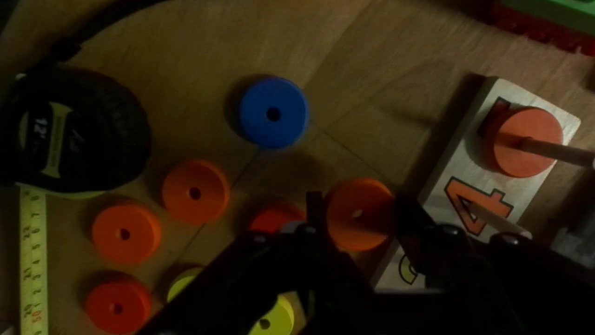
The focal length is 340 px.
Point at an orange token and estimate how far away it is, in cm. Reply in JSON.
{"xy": [356, 230], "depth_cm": 16.3}
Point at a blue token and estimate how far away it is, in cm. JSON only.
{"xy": [274, 130], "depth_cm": 18.5}
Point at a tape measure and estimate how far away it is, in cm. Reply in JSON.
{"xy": [107, 125], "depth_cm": 15.9}
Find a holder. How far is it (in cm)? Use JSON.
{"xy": [464, 163], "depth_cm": 19.2}
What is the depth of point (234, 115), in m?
0.19
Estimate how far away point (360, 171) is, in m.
0.20
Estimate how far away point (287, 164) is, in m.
0.20
